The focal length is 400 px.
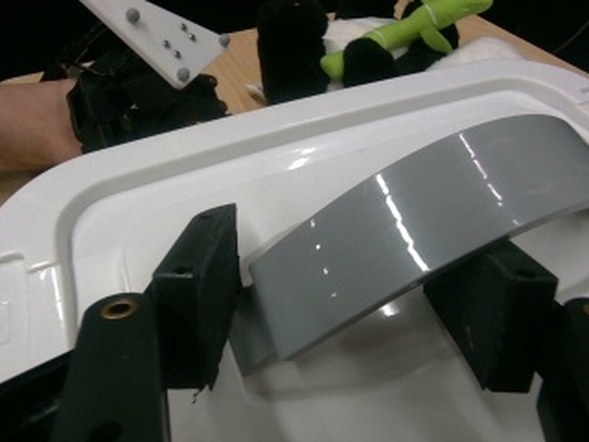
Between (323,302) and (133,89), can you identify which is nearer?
(323,302)

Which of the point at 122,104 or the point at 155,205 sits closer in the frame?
the point at 155,205

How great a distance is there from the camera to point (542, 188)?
76 millimetres

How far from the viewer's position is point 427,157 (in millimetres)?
79

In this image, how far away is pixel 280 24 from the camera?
0.832 ft

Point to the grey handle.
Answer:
[437,201]

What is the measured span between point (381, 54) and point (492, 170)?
7.60 inches

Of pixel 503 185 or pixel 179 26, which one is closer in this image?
pixel 503 185

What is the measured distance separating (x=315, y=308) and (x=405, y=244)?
2.1 centimetres

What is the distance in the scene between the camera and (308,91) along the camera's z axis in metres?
0.268

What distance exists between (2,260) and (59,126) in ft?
0.596

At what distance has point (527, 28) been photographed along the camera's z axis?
1.269 m

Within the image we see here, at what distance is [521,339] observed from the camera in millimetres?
69

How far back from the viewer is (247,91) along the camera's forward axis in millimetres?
412

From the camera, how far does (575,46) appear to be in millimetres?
1282

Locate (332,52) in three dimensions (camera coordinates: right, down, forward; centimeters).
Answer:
(2.6, -11.6, 27.4)

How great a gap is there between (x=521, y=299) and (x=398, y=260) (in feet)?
0.068

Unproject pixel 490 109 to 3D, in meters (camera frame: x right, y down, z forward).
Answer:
(0.090, -0.051, 0.182)
